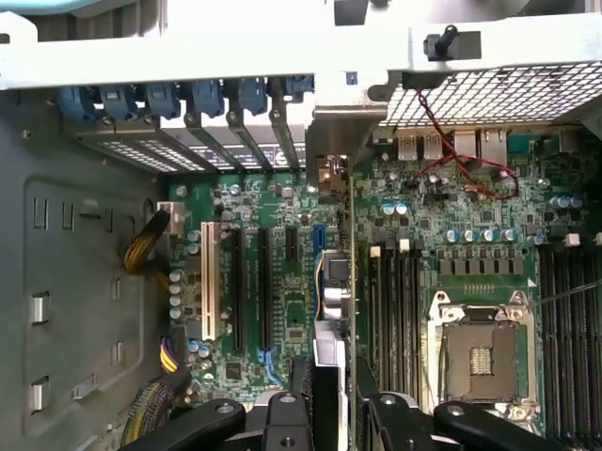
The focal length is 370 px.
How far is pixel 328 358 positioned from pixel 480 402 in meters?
0.20

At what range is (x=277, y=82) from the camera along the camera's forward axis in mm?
167

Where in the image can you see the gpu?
(336, 300)

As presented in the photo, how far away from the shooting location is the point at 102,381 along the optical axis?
0.21m

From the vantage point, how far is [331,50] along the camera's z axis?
0.13m

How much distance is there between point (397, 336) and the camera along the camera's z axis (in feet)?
0.89

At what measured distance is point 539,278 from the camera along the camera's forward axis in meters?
0.27

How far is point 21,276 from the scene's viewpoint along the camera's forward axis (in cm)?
15.4

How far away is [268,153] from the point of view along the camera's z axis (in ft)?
0.76

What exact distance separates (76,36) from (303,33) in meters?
0.28

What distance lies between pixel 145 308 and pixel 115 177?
9.5 cm

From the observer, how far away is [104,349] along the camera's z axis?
213 mm

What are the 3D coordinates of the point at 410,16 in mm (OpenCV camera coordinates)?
(88, -171, 294)

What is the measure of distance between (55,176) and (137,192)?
80mm

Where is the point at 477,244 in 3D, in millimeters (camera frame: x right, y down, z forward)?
(131, 11, 271)

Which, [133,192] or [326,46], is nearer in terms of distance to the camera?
[326,46]

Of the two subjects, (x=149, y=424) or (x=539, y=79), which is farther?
(x=149, y=424)

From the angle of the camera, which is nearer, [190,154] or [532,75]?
[532,75]

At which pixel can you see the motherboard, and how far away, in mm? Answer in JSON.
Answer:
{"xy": [442, 216], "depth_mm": 274}
